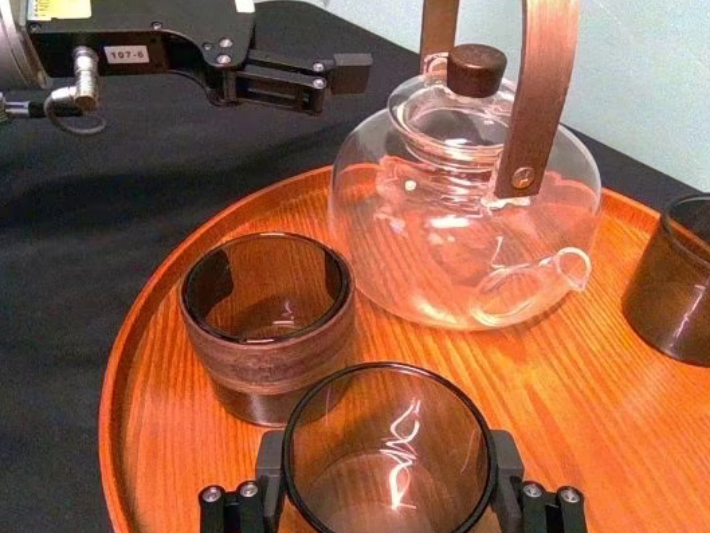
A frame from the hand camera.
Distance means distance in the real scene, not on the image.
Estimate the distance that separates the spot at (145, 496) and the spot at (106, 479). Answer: about 1.7 centimeters
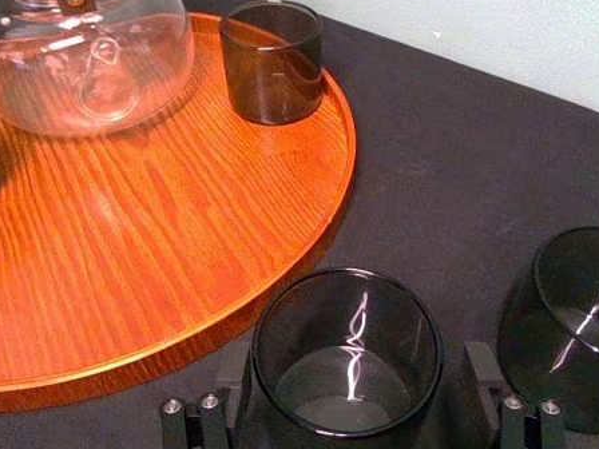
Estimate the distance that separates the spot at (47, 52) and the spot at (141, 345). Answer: about 17.8 centimeters
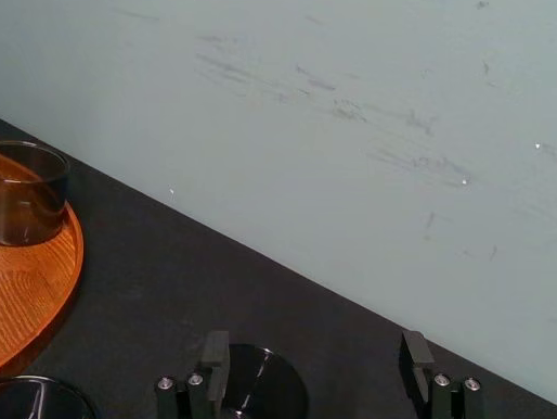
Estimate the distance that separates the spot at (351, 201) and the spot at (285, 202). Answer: about 6.8 centimeters
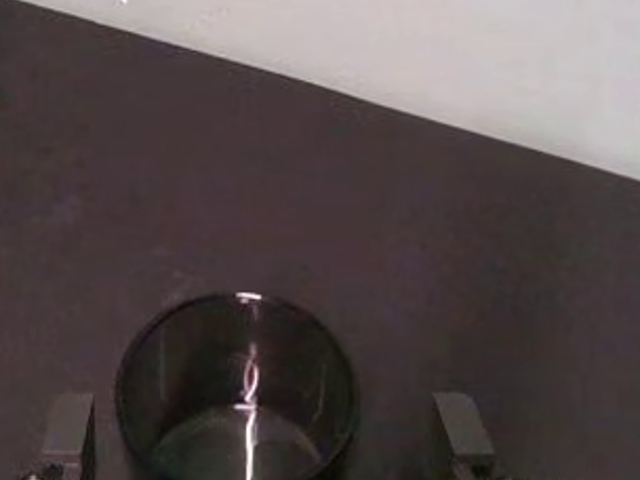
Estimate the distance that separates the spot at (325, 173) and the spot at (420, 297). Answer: about 7.8 centimeters
